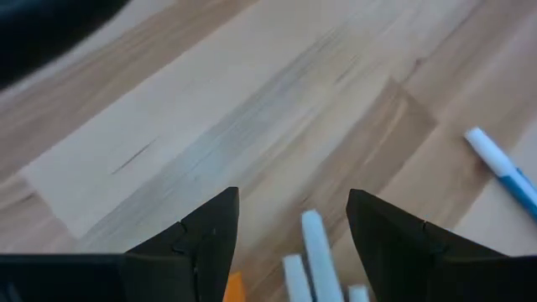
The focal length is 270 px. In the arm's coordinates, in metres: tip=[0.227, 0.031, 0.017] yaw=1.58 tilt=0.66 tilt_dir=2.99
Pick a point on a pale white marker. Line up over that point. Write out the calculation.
Pale white marker: pixel (325, 269)
Going straight down, the gripper lands at: (282, 208)
Error right in the image ≈ 0.018 m
Error up in the image ≈ -0.029 m
Image right, in the arm's axes = (cos(yaw), sin(yaw)) = (cos(1.58), sin(1.58)) = (-0.009, 1.000)
Image up, in the arm's axes = (-sin(yaw), cos(yaw)) = (-1.000, -0.009)
Move = error right × image right + error up × image up = 0.018 × (-0.009, 1.000) + (-0.029) × (-1.000, -0.009) = (0.029, 0.018) m
Goal = tip + move = (0.227, 0.031) + (0.029, 0.018) = (0.256, 0.049) m
Distance to move = √(0.029² + 0.018²) = 0.034 m
Lined up to begin with (within 0.02 m)? 0.034 ≥ 0.02, so no
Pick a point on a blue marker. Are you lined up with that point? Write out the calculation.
Blue marker: pixel (513, 179)
Going straight down, the gripper lands at: (282, 208)
Error right in the image ≈ 0.131 m
Error up in the image ≈ 0.017 m
Image right, in the arm's axes = (cos(yaw), sin(yaw)) = (cos(1.58), sin(1.58)) = (-0.009, 1.000)
Image up, in the arm's axes = (-sin(yaw), cos(yaw)) = (-1.000, -0.009)
Move = error right × image right + error up × image up = 0.131 × (-0.009, 1.000) + 0.017 × (-1.000, -0.009) = (-0.018, 0.131) m
Goal = tip + move = (0.227, 0.031) + (-0.018, 0.131) = (0.209, 0.162) m
Distance to move = √((-0.018)² + 0.131²) = 0.132 m
Lined up (within 0.02 m)? 0.132 ≥ 0.02, so no
